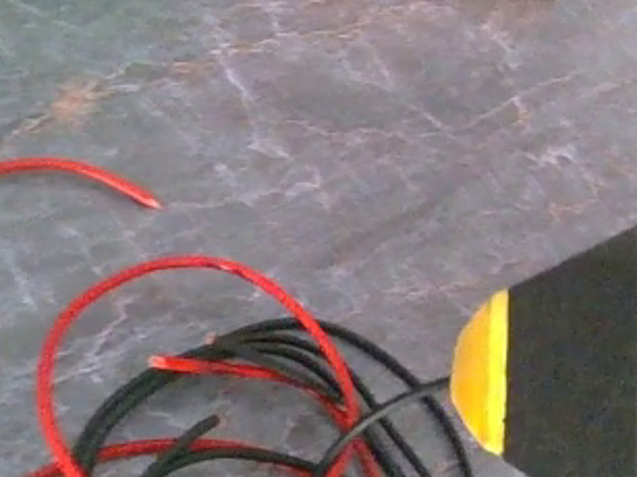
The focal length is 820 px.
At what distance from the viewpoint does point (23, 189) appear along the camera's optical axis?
9.75 inches

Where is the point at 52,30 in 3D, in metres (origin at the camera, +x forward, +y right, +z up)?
(0.284, -0.088, 0.069)

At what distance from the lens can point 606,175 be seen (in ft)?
1.207

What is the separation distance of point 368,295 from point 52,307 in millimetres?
101

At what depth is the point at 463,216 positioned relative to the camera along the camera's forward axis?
316 mm

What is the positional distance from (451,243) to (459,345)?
0.123 metres

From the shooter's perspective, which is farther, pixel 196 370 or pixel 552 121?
pixel 552 121

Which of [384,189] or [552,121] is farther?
[552,121]

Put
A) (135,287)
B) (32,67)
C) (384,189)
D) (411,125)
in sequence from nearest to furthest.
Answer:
(135,287), (32,67), (384,189), (411,125)

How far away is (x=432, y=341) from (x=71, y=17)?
16.6 centimetres

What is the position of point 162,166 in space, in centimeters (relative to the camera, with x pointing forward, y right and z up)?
(27.2, -5.0, 2.3)

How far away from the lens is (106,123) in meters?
0.272

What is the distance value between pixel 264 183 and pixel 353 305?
5.3 centimetres

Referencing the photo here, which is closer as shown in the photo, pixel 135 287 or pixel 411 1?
pixel 135 287

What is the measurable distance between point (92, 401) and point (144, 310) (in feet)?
0.106

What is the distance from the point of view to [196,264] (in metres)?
0.241

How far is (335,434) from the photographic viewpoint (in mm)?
243

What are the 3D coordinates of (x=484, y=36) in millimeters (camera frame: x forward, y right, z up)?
(386, 78, 95)

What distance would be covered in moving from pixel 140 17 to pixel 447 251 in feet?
0.458

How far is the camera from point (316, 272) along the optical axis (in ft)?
0.896

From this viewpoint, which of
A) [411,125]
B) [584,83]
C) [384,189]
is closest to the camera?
[384,189]

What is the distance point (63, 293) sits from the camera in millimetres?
234

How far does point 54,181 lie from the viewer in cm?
25.3
